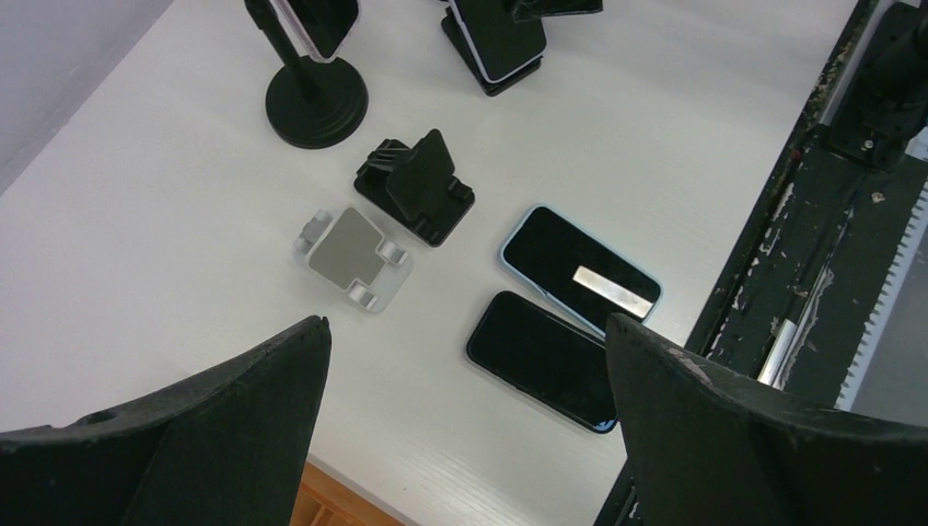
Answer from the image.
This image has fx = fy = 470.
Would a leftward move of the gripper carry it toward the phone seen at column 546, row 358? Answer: no
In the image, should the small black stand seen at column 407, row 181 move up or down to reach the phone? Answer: down
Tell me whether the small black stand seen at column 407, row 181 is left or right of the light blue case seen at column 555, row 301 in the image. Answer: left
